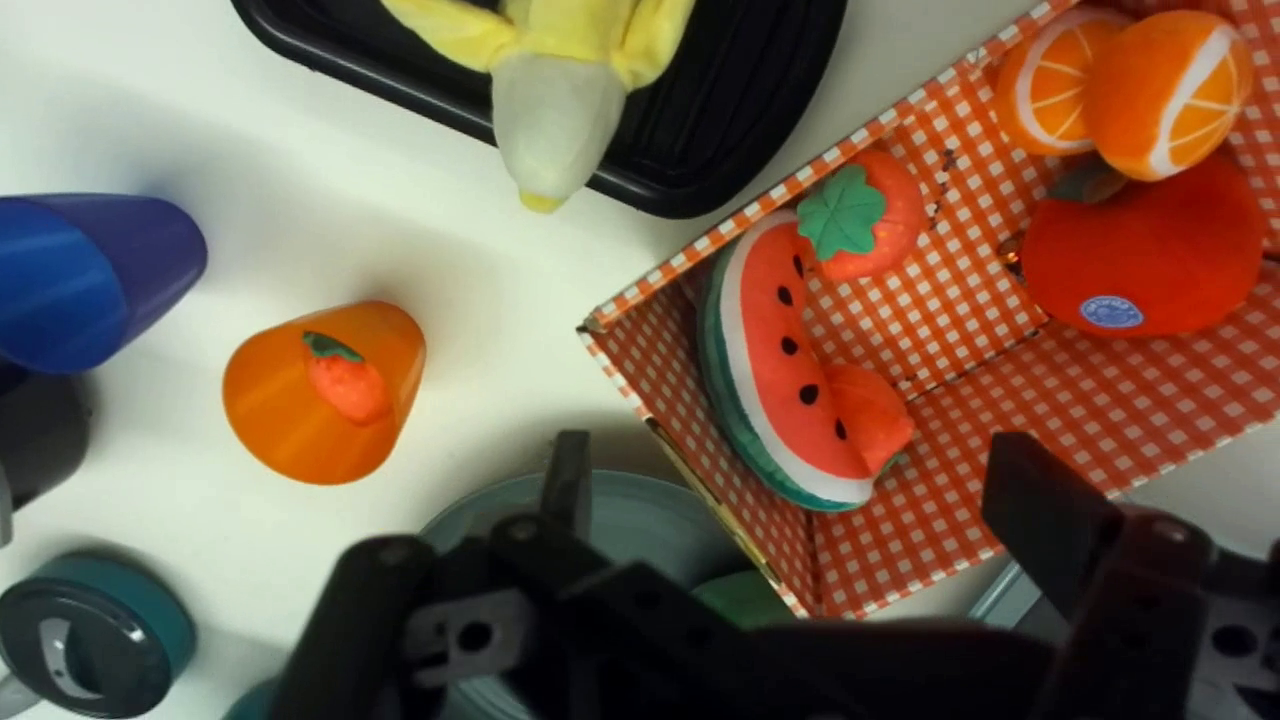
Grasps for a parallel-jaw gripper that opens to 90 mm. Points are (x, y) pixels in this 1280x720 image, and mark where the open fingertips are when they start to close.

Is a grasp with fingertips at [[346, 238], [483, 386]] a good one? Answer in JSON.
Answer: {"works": false, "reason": "slips"}

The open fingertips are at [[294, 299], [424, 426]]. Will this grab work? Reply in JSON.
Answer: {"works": true}

